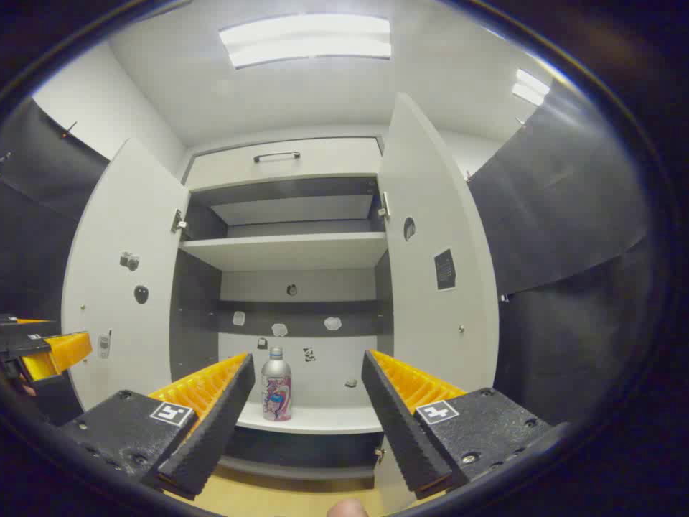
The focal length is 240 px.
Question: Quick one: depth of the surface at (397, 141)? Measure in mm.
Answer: 329 mm

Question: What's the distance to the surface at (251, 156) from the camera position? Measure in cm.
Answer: 49.3 cm

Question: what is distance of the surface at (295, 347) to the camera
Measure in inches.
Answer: 25.4 in

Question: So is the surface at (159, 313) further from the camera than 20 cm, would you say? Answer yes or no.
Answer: yes

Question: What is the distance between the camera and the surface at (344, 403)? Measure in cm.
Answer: 60.6 cm

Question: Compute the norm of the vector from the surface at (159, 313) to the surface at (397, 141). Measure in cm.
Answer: 55.2 cm

